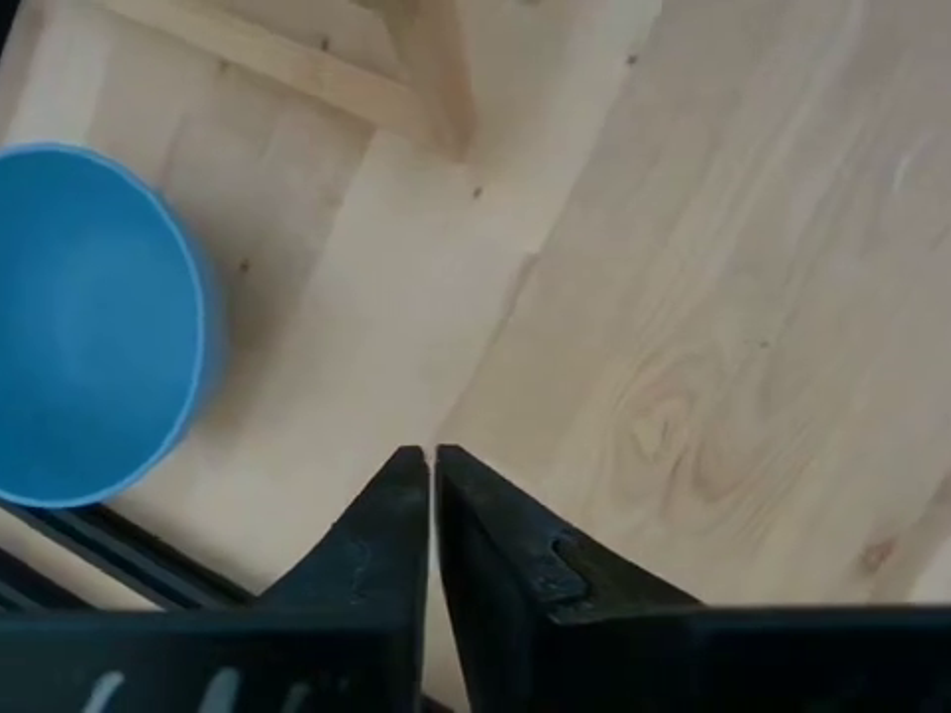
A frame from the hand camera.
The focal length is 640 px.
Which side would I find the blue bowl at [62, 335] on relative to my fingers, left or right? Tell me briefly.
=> Left, as far as I can tell.
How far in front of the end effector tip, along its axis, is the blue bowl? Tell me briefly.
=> Around 21.6 centimeters forward.
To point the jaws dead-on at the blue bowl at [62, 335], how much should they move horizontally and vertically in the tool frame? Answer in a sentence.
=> Move the gripper 17.5 centimeters left and 4.4 centimeters down.
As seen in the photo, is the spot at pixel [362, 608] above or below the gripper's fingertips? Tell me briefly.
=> In the photo, the spot at pixel [362, 608] is below the gripper's fingertips.
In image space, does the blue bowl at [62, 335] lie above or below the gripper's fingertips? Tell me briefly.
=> In the picture, the blue bowl at [62, 335] is above the gripper's fingertips.
